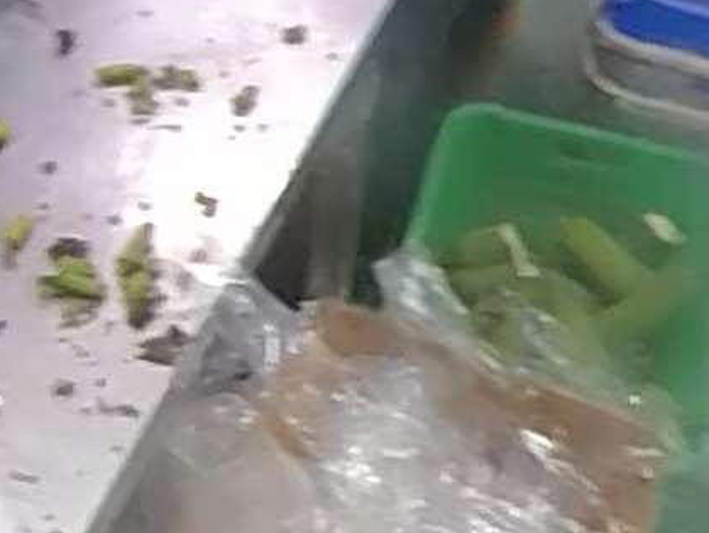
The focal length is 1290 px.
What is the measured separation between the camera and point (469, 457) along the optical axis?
936mm

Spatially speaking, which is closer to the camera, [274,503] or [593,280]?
[274,503]

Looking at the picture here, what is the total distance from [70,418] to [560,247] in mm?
1176

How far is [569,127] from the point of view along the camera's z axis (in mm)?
1884

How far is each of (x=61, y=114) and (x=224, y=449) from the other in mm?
316

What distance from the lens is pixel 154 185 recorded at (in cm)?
92.0

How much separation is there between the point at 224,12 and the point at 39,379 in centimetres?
41.3

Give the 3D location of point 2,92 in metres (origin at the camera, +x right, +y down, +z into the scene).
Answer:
(-0.272, -0.135, 1.001)

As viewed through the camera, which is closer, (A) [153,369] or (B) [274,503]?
(A) [153,369]

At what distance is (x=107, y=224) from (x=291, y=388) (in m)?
0.174

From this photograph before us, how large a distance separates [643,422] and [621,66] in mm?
893

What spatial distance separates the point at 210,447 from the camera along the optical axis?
2.689ft

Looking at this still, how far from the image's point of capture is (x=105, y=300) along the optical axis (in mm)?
829

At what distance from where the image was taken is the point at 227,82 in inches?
40.00

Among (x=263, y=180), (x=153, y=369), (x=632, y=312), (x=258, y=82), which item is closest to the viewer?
(x=153, y=369)

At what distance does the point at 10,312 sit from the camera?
0.821m

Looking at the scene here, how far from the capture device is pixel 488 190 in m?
1.909

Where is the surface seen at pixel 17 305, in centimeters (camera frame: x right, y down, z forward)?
(-21.6, 2.5, 82.4)

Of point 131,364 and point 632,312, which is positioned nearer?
point 131,364

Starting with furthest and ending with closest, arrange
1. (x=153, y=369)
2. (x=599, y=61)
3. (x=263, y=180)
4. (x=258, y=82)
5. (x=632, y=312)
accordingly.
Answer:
1. (x=599, y=61)
2. (x=632, y=312)
3. (x=258, y=82)
4. (x=263, y=180)
5. (x=153, y=369)

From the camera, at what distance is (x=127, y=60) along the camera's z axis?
102.7cm

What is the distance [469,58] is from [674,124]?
32.4 cm

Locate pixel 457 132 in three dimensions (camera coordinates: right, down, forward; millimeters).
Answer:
(150, -194, 1883)
